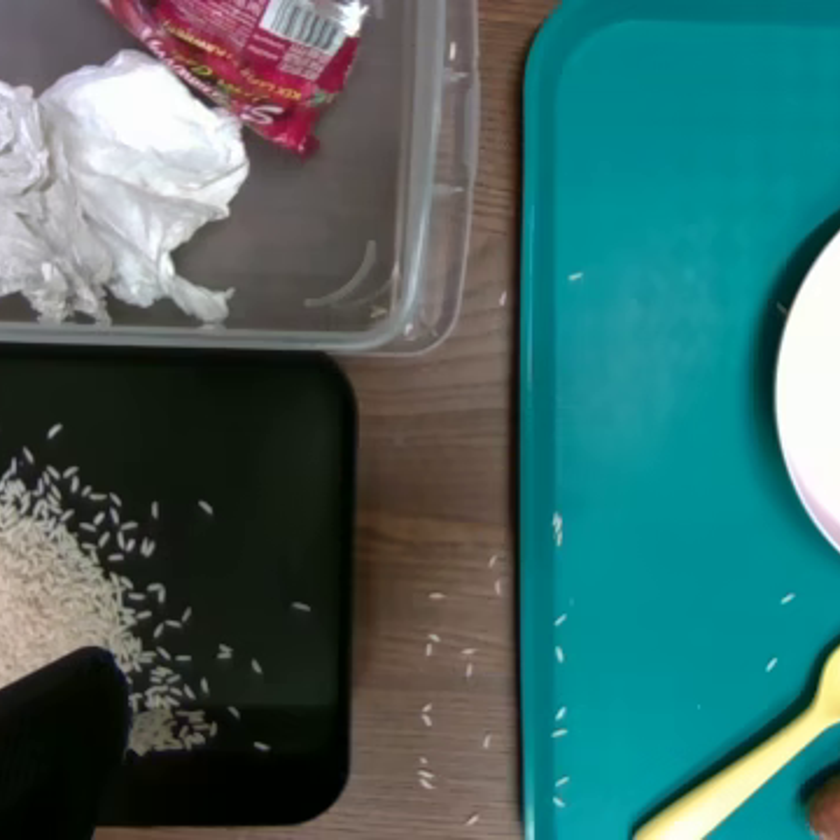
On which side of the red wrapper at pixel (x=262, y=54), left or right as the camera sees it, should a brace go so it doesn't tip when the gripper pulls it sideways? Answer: right
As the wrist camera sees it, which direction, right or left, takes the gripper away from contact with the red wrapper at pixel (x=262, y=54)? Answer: right
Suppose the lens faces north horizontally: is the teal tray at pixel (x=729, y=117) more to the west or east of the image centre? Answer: east
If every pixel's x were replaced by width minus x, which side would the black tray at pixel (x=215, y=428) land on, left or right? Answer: right
